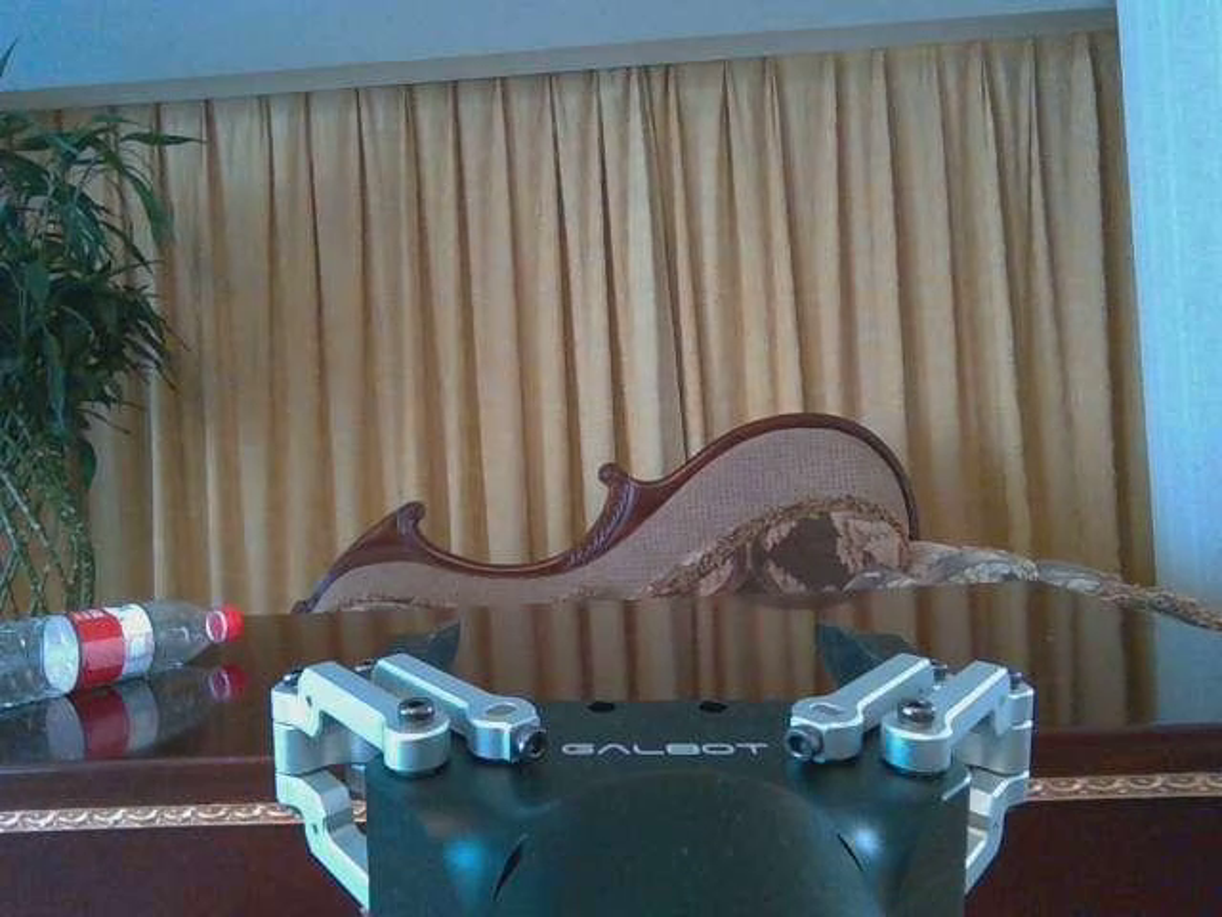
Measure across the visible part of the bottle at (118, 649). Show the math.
Actual size ≈ 5.8 cm
Edges: (111, 606), (124, 679)
Apparent size = sqrt((124 - 111)^2 + (679 - 606)^2) = 74 px
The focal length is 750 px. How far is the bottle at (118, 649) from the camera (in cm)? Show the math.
Depth = focal length * actual size / apparent size = 750 * 5.8 / 74 = 58.8 cm
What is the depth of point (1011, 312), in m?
2.438
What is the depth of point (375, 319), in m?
2.556
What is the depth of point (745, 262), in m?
2.535
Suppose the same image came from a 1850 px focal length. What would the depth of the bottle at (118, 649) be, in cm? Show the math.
Depth = focal length * actual size / apparent size = 1850 * 5.8 / 74 = 145.0 cm
